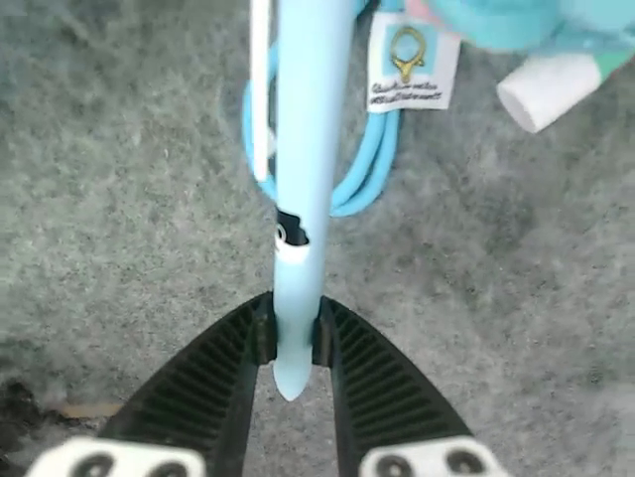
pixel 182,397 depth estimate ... 8.8 cm
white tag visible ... yes
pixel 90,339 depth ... 18.6 cm
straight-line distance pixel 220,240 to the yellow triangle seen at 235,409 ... not in view
